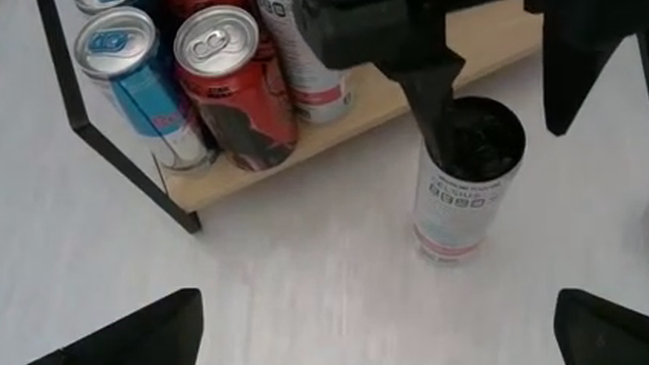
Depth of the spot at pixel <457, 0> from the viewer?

19.9 cm

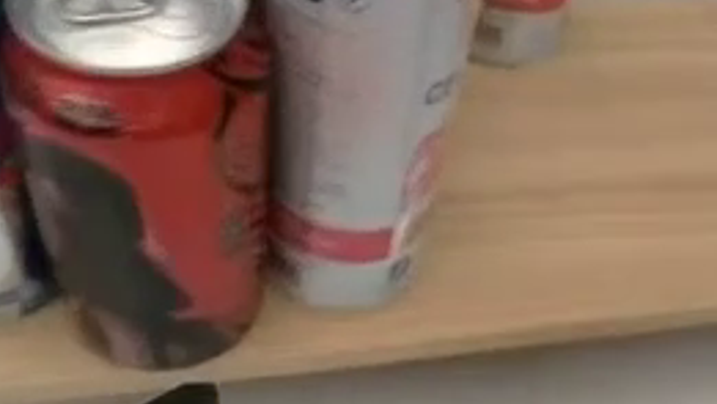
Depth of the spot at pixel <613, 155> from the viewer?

37.8 cm

